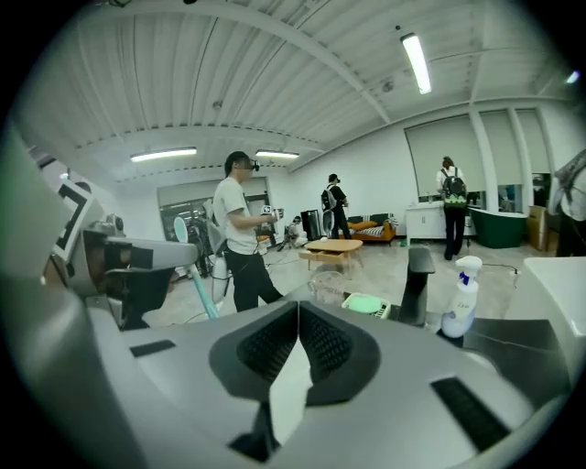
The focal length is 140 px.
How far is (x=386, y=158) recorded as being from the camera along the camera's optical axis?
2.694m

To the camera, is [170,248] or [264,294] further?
[264,294]

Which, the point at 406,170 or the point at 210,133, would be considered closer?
the point at 210,133

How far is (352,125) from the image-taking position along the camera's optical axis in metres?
2.650

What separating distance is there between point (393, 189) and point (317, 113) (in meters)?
2.340

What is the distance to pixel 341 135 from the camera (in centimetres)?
306.5

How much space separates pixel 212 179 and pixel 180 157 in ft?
4.100

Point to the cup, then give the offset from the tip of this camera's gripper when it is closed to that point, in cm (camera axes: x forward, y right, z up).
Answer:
(329, 286), offset (29.6, 10.1, -10.9)

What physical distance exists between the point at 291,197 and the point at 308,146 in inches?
83.92

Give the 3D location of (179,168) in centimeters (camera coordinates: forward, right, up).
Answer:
(274.9, -312.0, 170.4)

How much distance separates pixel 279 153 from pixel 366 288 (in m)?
3.124

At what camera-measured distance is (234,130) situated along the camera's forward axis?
2051 millimetres

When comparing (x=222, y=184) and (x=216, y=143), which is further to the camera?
(x=216, y=143)

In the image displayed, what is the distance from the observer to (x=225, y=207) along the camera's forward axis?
2.777ft

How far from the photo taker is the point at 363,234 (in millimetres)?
2908

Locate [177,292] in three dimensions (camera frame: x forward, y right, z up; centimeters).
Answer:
(213.7, -245.1, -120.2)

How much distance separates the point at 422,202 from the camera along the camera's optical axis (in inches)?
95.40

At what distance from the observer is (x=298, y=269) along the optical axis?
245.5cm
